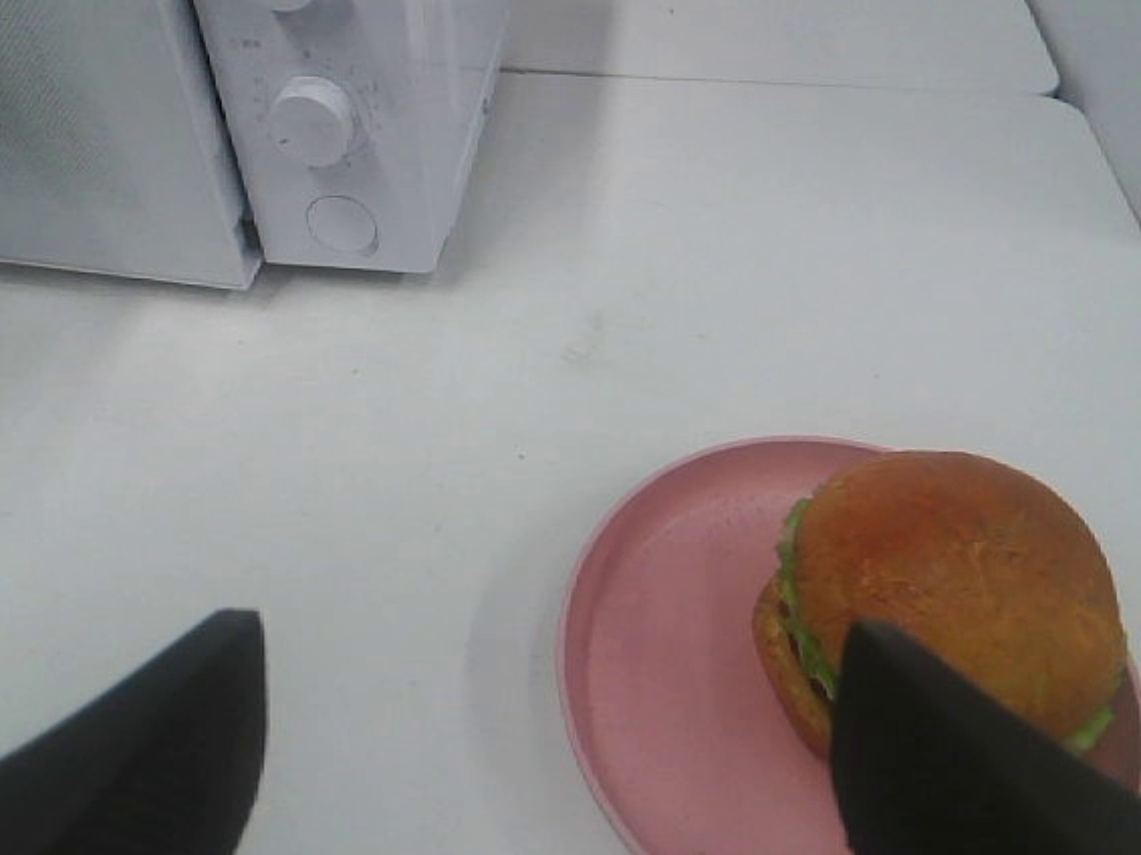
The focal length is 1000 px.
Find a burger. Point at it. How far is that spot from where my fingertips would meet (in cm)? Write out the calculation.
Where the fingertips would meet: at (562, 687), depth ≈ 12.0 cm
Burger: at (948, 585), depth ≈ 29.4 cm
Ahead = object depth - fingertip depth = 29.4 - 12.0 = 17.4 cm
Right of the fingertips ≈ 11.2 cm
Down from the fingertips ≈ 1.5 cm
Total distance = √(ahead² + right² + down²) = √(17.4² + 11.2² + 1.5²) = 20.7 cm
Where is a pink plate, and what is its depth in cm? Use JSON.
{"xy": [660, 706], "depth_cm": 36.7}
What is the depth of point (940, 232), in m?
0.57
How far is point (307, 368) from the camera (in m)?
0.50
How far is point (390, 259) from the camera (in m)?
0.53
